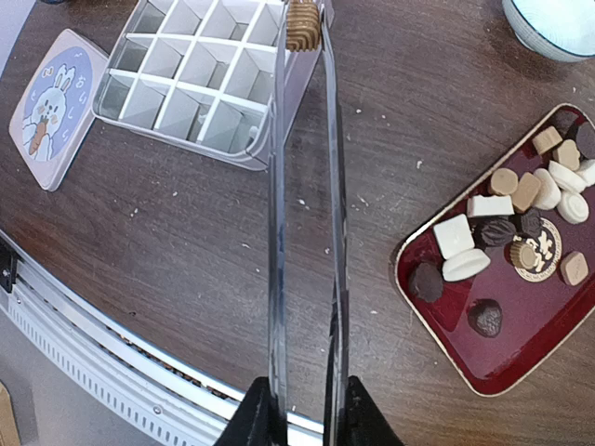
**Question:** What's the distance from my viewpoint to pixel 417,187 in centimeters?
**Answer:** approx. 24 cm

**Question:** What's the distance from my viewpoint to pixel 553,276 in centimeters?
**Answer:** approx. 22 cm

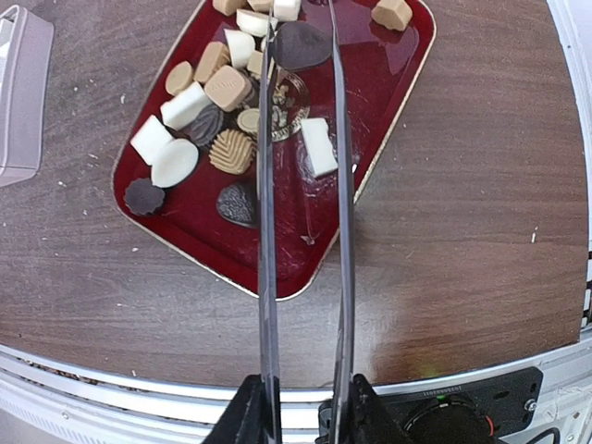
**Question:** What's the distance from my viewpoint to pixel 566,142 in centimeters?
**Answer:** approx. 19 cm

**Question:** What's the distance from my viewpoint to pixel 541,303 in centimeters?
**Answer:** approx. 20 cm

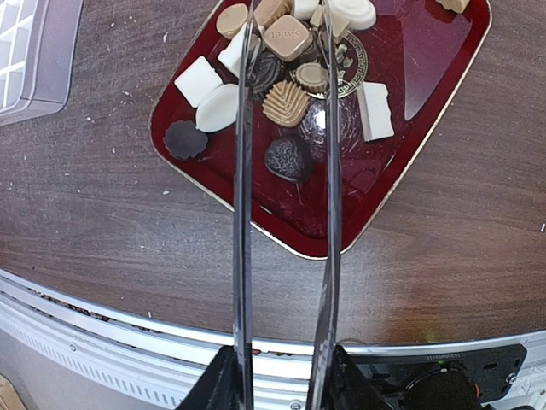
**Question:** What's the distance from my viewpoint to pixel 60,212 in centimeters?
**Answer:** approx. 24 cm

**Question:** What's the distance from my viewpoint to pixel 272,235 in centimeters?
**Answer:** approx. 19 cm

